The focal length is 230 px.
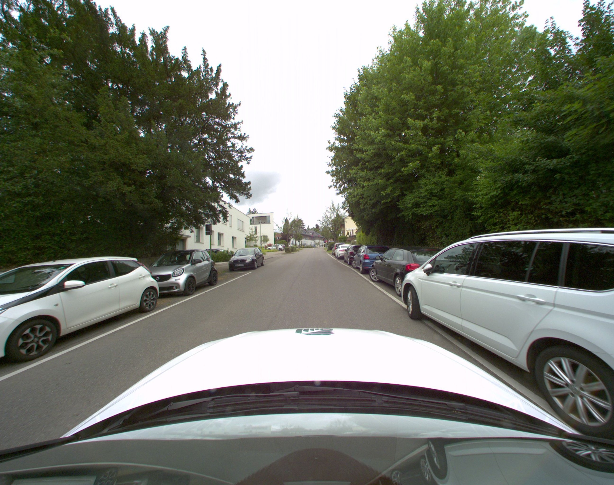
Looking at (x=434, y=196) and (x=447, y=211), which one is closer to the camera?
(x=447, y=211)

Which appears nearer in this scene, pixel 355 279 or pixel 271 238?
pixel 355 279

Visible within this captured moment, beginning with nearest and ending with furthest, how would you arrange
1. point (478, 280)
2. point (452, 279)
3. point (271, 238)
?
1. point (478, 280)
2. point (452, 279)
3. point (271, 238)

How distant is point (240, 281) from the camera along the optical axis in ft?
32.7

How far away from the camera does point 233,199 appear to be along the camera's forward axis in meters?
14.9

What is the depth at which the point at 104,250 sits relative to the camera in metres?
9.91

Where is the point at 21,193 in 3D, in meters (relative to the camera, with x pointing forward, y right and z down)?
(6.77, -8.53, -1.39)

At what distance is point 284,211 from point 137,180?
31283mm

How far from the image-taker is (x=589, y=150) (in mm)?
4460

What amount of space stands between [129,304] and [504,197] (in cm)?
1039

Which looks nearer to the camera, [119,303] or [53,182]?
[119,303]

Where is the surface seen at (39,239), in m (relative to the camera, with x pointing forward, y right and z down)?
(7.34, -8.69, -0.05)

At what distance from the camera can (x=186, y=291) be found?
7428 mm

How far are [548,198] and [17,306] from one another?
429 inches

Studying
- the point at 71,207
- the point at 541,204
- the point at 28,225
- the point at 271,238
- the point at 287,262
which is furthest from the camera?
the point at 271,238

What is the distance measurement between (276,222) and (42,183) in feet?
105

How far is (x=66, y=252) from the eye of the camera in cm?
826

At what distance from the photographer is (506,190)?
6615 mm

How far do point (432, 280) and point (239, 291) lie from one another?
19.3 feet

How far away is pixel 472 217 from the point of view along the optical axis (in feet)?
29.8

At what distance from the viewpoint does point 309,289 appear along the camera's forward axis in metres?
7.64

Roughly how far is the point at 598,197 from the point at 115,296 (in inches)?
398

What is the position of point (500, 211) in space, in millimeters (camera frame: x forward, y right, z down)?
(7304, 6013, -938)
